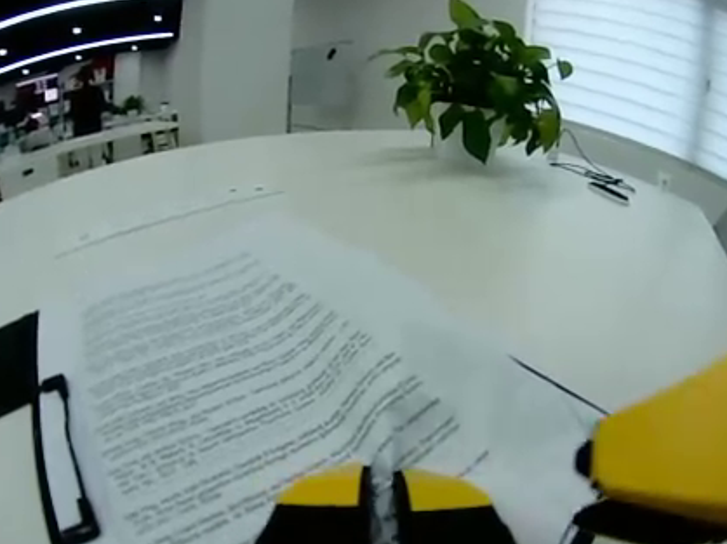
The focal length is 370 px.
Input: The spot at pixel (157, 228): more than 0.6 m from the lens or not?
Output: No
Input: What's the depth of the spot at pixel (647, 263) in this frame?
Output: 0.35 m
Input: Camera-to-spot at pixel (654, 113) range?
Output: 1.45 m
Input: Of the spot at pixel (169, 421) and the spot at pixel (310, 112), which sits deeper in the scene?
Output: The spot at pixel (310, 112)
